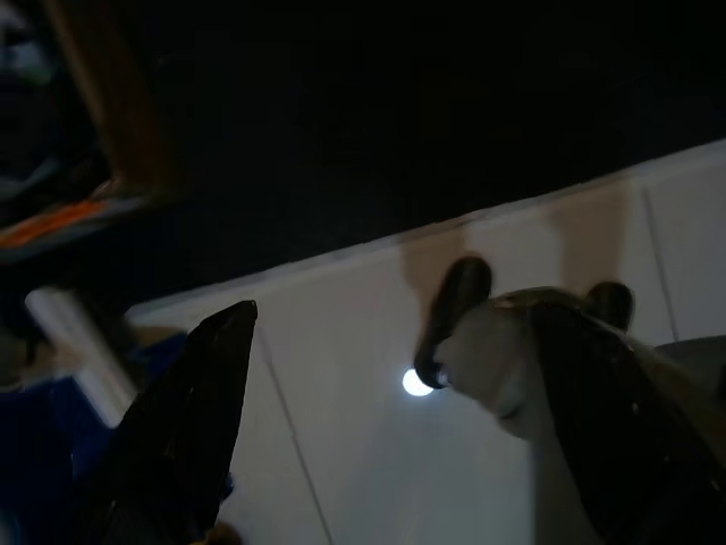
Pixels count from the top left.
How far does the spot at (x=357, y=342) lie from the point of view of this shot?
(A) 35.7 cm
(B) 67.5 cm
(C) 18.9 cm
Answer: B
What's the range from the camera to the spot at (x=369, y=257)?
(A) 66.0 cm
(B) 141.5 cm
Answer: A
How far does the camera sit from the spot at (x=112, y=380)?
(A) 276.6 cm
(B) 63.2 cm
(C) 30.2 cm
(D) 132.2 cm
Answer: B
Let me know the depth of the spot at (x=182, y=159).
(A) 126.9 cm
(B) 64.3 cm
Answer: B
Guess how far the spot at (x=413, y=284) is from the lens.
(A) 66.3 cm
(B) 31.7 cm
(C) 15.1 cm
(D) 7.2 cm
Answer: A
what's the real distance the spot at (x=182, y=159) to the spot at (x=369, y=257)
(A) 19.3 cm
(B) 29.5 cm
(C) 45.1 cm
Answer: B
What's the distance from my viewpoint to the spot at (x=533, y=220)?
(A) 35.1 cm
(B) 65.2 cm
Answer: B
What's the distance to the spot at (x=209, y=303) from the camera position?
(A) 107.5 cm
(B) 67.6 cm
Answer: B
